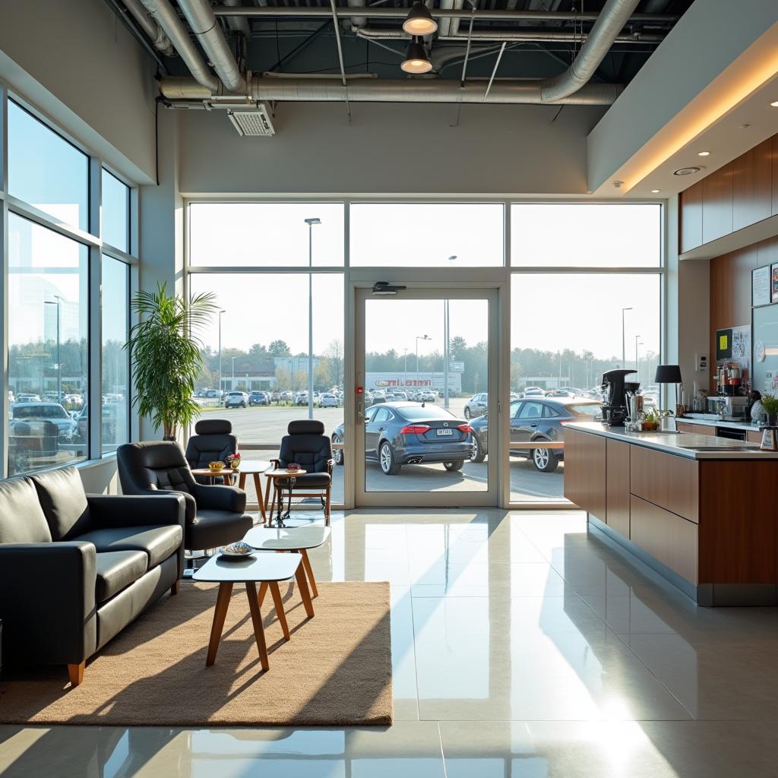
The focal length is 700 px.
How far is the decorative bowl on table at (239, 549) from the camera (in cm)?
391.4
